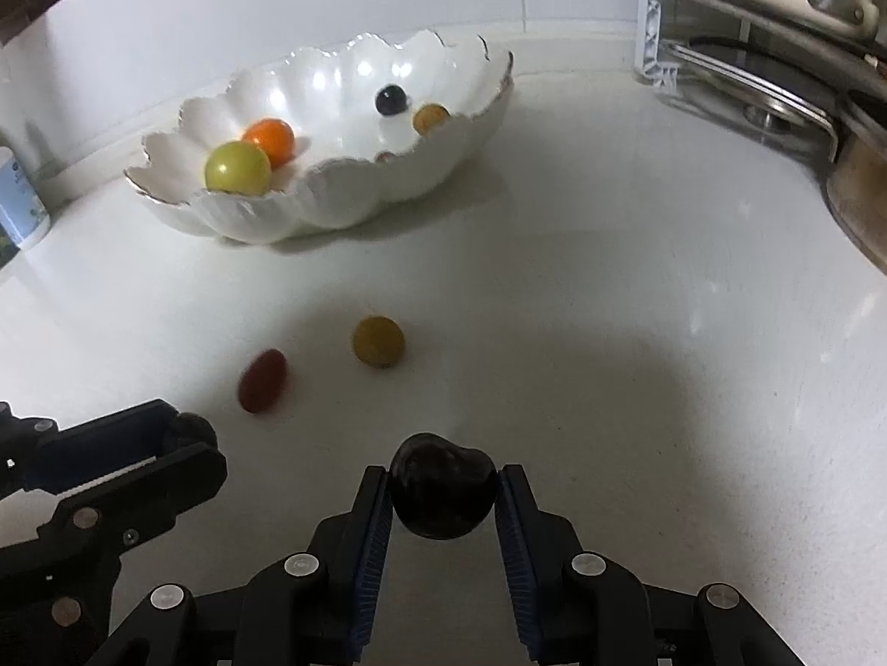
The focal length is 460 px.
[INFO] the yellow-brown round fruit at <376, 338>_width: 2.3 centimeters
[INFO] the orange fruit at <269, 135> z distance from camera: 30.3 centimeters
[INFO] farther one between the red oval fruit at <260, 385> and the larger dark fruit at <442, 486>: the red oval fruit
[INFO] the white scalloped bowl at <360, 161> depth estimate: 19.4 centimeters
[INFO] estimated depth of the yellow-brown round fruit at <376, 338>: 19.4 centimeters
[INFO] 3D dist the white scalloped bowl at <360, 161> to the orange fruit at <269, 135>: 16.6 centimeters
